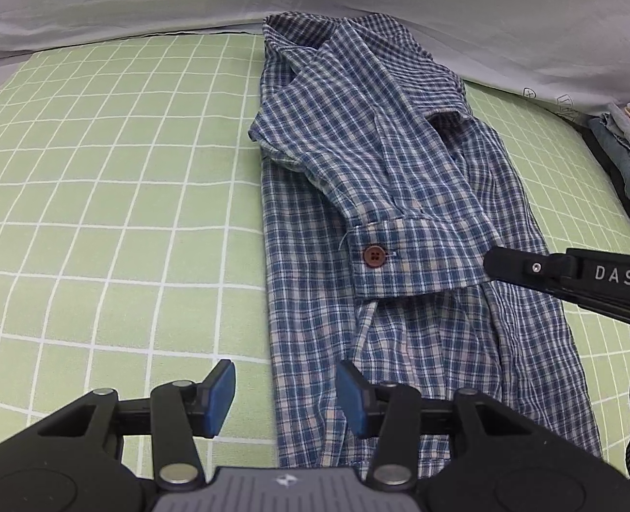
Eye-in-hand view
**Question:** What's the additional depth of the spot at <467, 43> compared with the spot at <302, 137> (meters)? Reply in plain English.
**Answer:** The camera's distance to the spot at <467, 43> is greater than its distance to the spot at <302, 137> by 0.200 meters.

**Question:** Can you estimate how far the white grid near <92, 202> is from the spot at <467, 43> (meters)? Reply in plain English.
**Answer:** The spot at <467, 43> and the white grid near <92, 202> are 0.600 meters apart.

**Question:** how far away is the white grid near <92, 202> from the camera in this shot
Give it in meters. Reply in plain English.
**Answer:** The range from the camera to the white grid near <92, 202> is 0.261 meters.

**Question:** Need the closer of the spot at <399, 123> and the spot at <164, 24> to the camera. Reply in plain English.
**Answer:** From the camera's viewpoint, the closer of the spot at <399, 123> and the spot at <164, 24> is the spot at <399, 123>.

